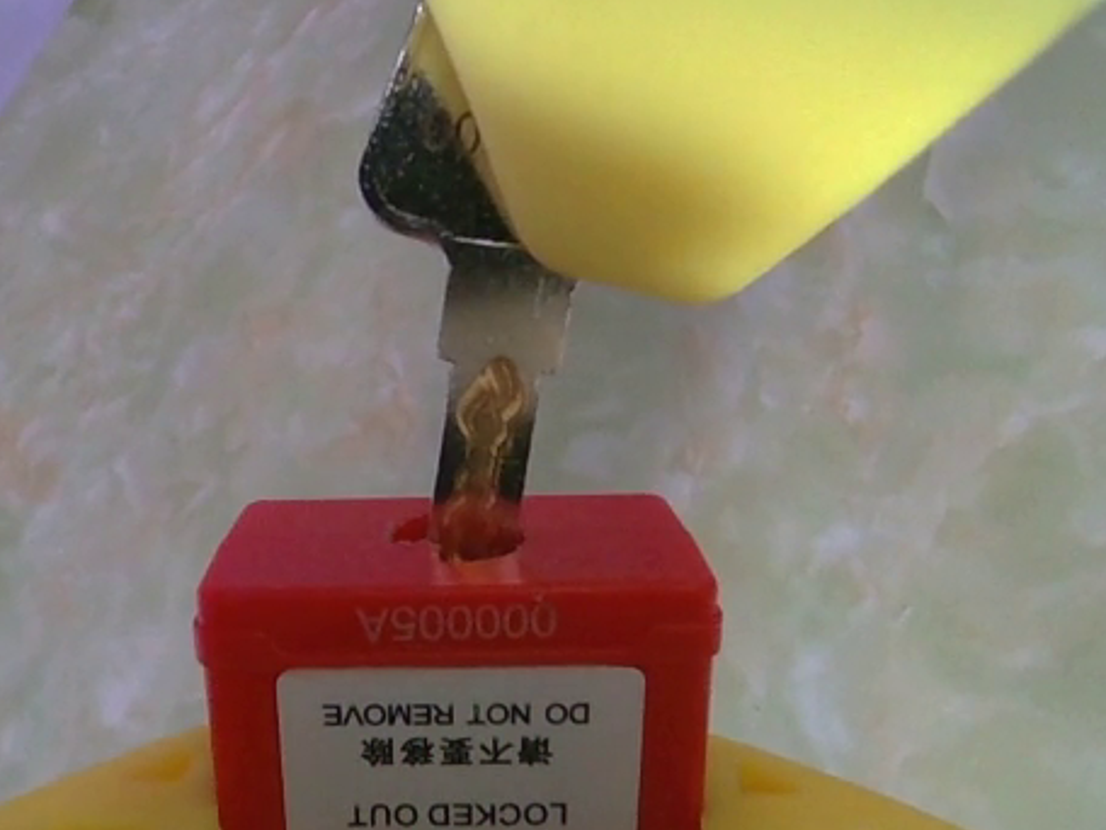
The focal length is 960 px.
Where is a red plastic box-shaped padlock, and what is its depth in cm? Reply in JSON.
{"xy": [459, 748], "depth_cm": 7.0}
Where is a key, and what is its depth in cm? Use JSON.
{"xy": [428, 178], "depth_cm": 6.9}
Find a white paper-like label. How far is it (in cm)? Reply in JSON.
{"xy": [459, 802], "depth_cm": 7.0}
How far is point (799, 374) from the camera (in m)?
0.233
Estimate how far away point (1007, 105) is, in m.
0.238
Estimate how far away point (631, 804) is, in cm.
7.1
